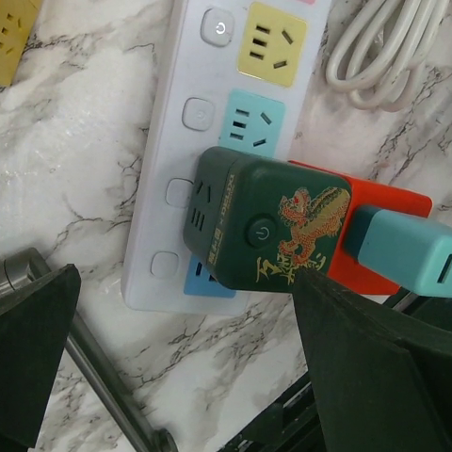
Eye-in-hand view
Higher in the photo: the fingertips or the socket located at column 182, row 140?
the socket located at column 182, row 140

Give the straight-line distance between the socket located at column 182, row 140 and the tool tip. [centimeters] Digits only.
7.7

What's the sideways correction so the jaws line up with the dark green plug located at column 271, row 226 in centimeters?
right: 3.4

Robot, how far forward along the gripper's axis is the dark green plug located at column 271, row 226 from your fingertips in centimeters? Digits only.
1.6

